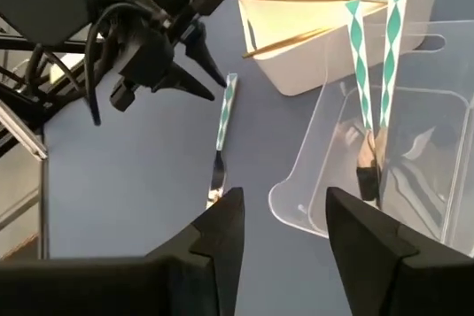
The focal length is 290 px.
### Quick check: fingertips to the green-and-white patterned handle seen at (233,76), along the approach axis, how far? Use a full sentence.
The remaining forward travel before the fingers are even with the green-and-white patterned handle seen at (233,76) is 13.5 inches.

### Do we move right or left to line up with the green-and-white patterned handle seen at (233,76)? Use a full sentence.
The green-and-white patterned handle seen at (233,76) lies to the gripper's left.

